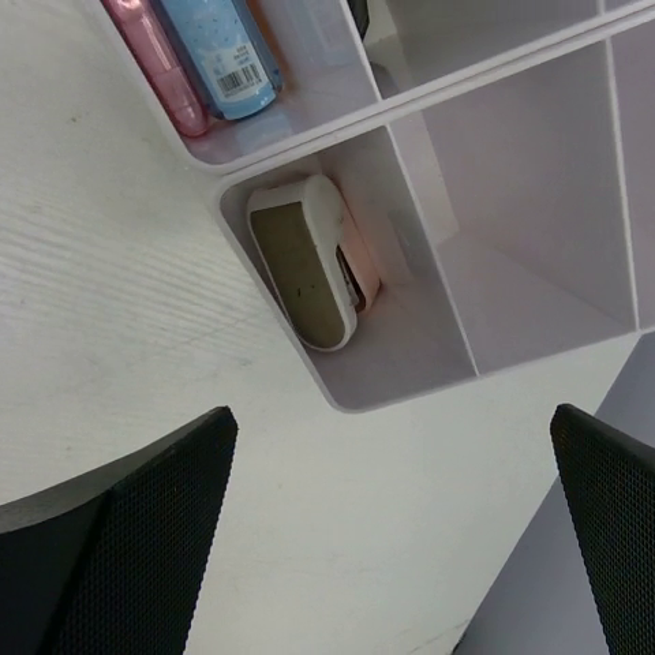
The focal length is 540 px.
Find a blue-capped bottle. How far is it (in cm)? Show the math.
Pixel: (221, 47)
Opposite edges: (187, 66), (259, 29)
Apparent span = sqrt((259 - 187)^2 + (66 - 29)^2) = 81 px
True span ≈ 2.5 cm
Distance = focal length * true span / apparent span = 540 * 2.5 / 81 = 16.7 cm
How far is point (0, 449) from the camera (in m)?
0.217
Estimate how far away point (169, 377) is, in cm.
23.5
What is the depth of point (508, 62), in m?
0.126
